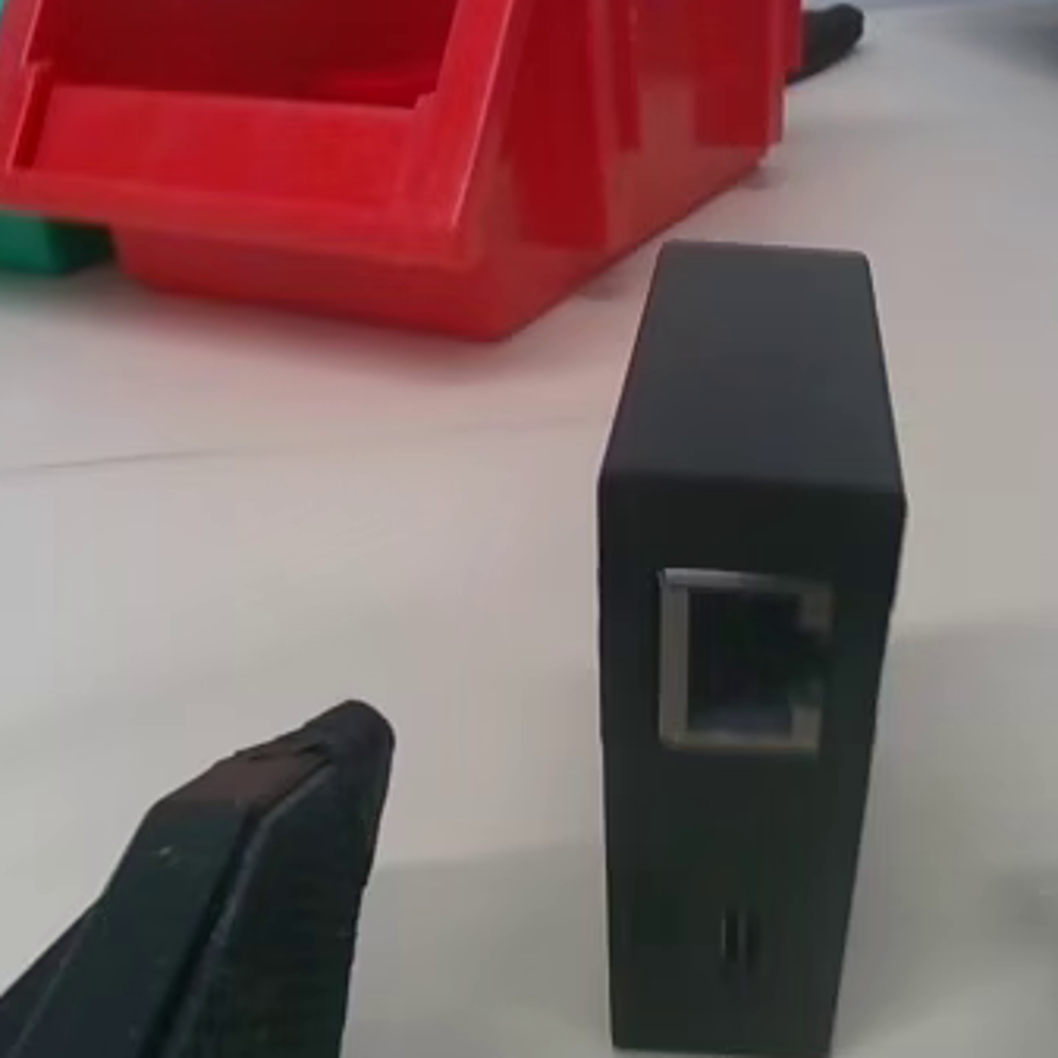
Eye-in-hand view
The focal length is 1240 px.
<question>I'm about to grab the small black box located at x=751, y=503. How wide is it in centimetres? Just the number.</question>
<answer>1.9</answer>
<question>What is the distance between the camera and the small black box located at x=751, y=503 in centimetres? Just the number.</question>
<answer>7.9</answer>
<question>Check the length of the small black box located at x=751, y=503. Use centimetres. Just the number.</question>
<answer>7.2</answer>
